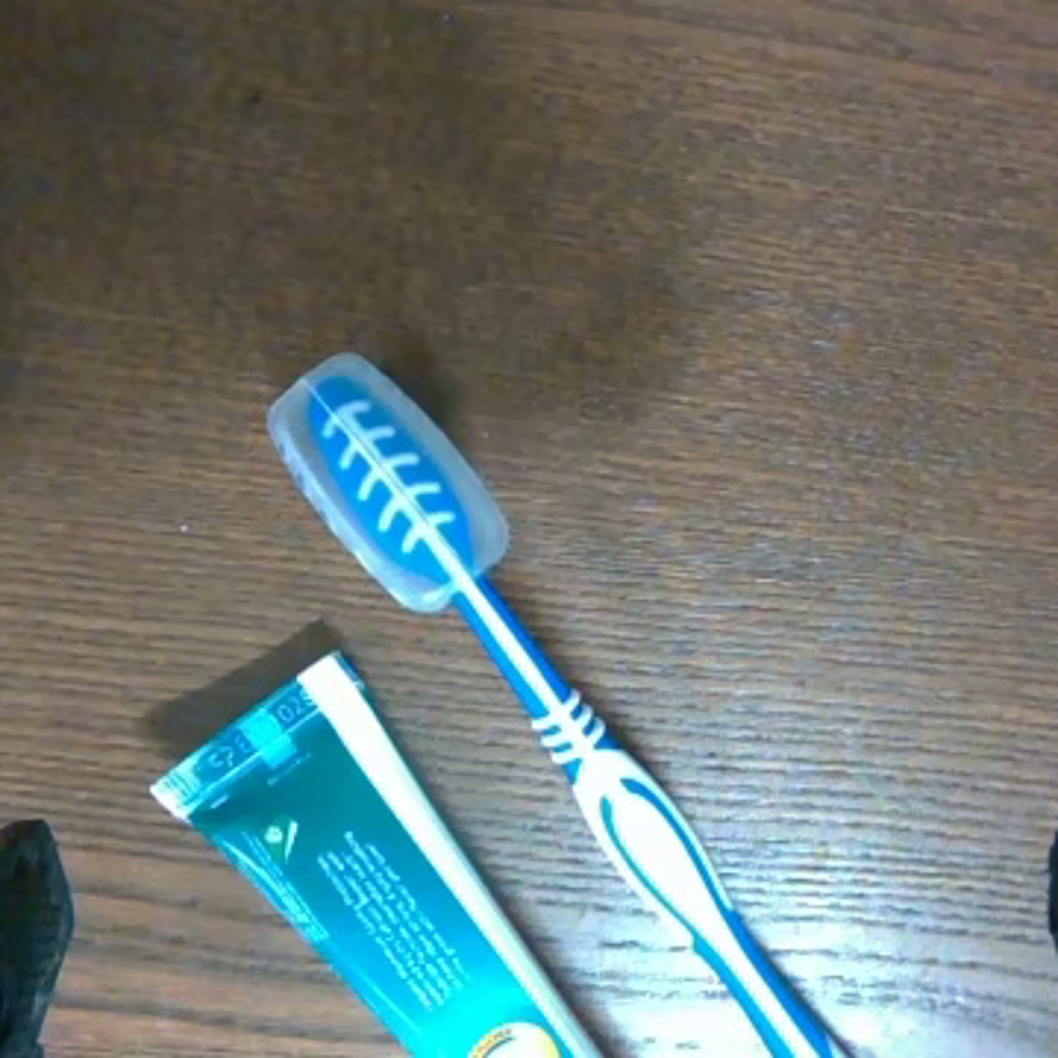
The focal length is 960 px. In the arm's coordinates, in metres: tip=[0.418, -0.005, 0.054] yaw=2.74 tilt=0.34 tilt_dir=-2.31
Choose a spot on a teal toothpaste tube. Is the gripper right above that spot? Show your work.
Teal toothpaste tube: at (301, 794)
Going straight down, the gripper lands at: (481, 700)
Error right in the image ≈ -0.028 m
Error up in the image ≈ -0.012 m
Image right, in the arm's axes = (cos(yaw), sin(yaw)) = (cos(2.74), sin(2.74)) = (-0.920, 0.391)
Image up, in the arm's axes = (-sin(yaw), cos(yaw)) = (-0.391, -0.920)
Move = error right · image right + error up · image up = -0.028 · (-0.920, 0.391) + (-0.012) · (-0.391, -0.920) = (0.030, 0.000) m
Target = tip + move = (0.418, -0.005) + (0.030, 0.000) = (0.448, -0.005) m
Length of the move = √(0.030² + 0.000²) = 0.030 m
Lined up (within 0.02 m)? 0.030 ≥ 0.02, so no
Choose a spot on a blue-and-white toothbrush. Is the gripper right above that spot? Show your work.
Blue-and-white toothbrush: at (386, 474)
Going straight down, the gripper lands at: (481, 700)
Error right in the image ≈ -0.014 m
Error up in the image ≈ 0.039 m
Image right, in the arm's axes = (cos(yaw), sin(yaw)) = (cos(2.74), sin(2.74)) = (-0.920, 0.391)
Image up, in the arm's axes = (-sin(yaw), cos(yaw)) = (-0.391, -0.920)
Move = error right · image right + error up · image up = -0.014 · (-0.920, 0.391) + 0.039 · (-0.391, -0.920) = (-0.002, -0.041) m
Target = tip + move = (0.418, -0.005) + (-0.002, -0.041) = (0.416, -0.046) m
Length of the move = √((-0.002)² + (-0.041)²) = 0.041 m
Lined up (within 0.02 m)? 0.041 ≥ 0.02, so no
